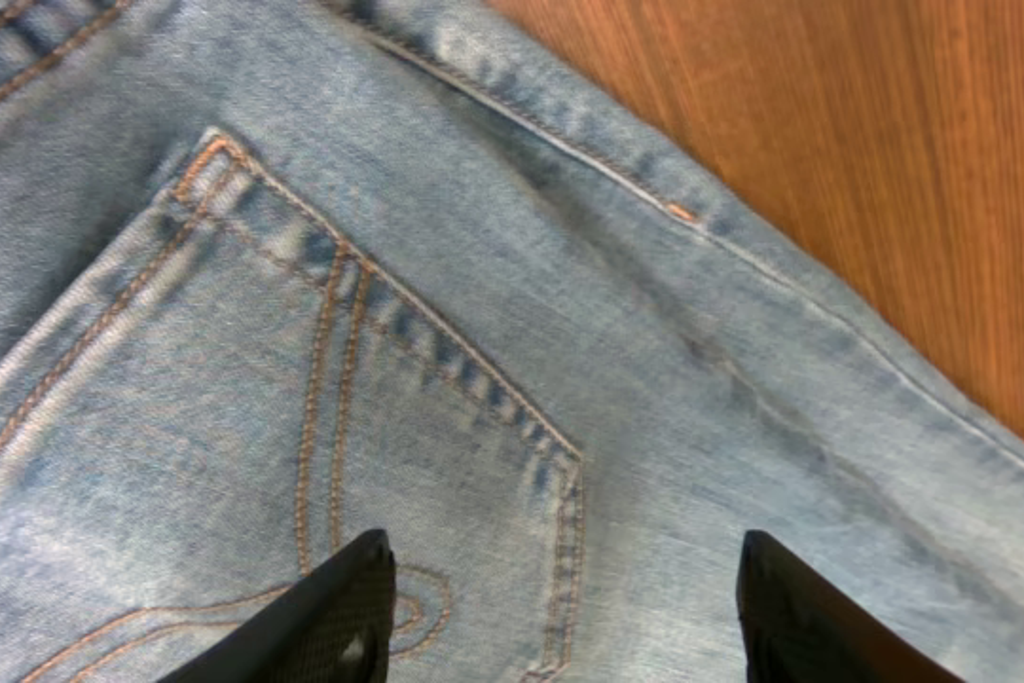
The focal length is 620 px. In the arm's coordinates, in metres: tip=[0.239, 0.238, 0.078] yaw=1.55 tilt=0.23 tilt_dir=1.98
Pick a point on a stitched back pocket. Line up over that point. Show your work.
Stitched back pocket: at (251, 437)
Spot straight below the gripper: (516, 388)
Gap right in the image: about -0.056 m
Gap up in the image: about 0.004 m
Image right, in the arm's axes = (cos(yaw), sin(yaw)) = (cos(1.55), sin(1.55)) = (0.021, 1.000)
Image up, in the arm's axes = (-sin(yaw), cos(yaw)) = (-1.000, 0.021)
Move = gap right * image right + gap up * image up = -0.056 * (0.021, 1.000) + 0.004 * (-1.000, 0.021) = (-0.005, -0.056) m
Goal = tip + move = (0.239, 0.238) + (-0.005, -0.056) = (0.234, 0.182) m
Length of the move = sqrt((-0.005)^2 + (-0.056)^2) = 0.056 m
Lined up before the move (within 0.02 m)? 0.056 >= 0.02, so no
